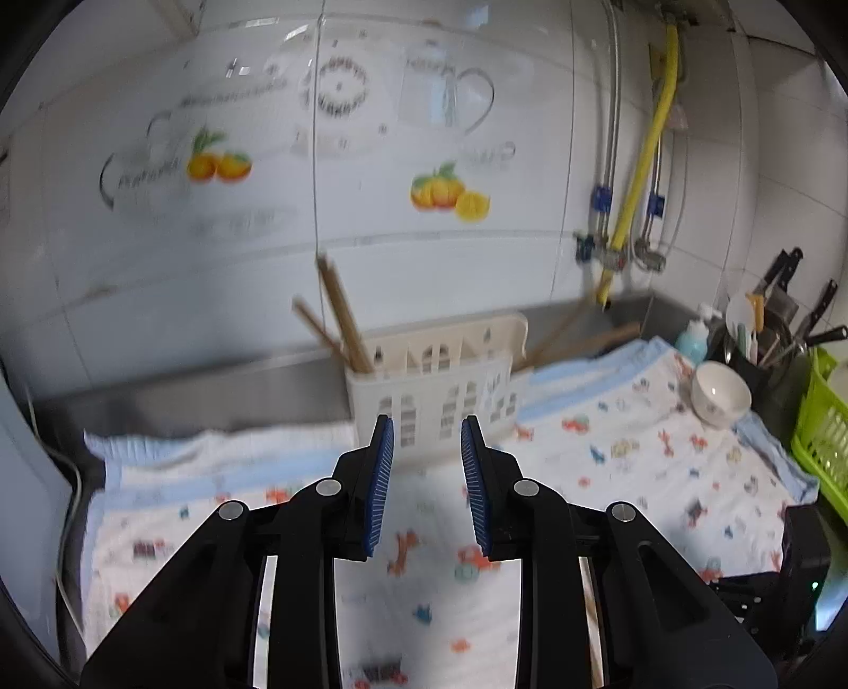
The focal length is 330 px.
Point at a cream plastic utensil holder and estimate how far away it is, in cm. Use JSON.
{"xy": [434, 376], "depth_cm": 27.5}
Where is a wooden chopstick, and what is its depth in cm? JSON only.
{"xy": [325, 338], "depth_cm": 21.8}
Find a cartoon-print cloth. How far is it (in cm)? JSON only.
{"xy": [428, 613], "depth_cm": 20.3}
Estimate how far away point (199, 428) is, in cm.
30.9
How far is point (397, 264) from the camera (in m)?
0.352
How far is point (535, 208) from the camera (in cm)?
38.8
